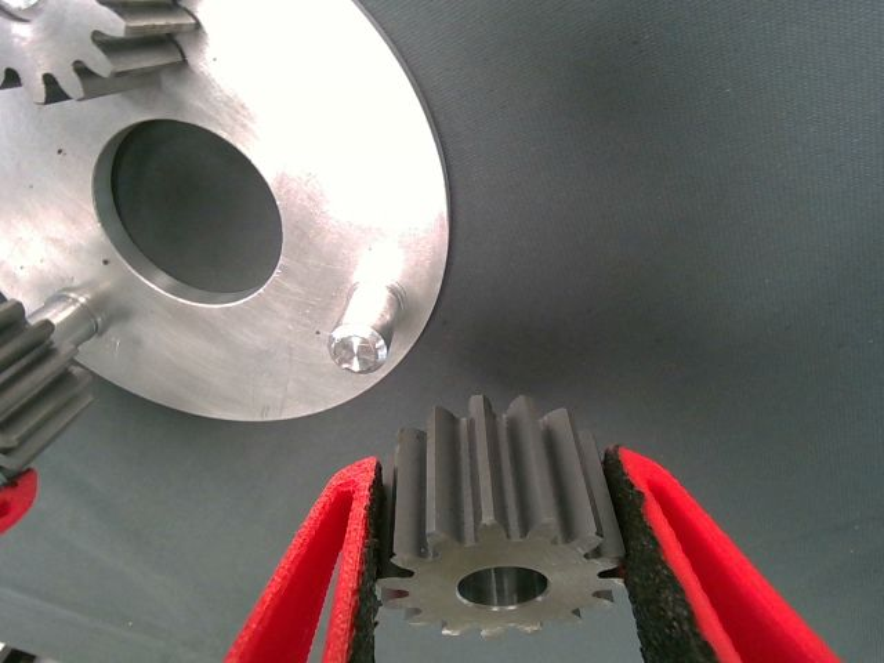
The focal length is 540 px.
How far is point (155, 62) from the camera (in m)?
0.102
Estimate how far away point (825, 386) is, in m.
0.150
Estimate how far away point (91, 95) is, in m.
0.096
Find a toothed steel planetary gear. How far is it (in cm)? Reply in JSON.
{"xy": [502, 517], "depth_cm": 7.7}
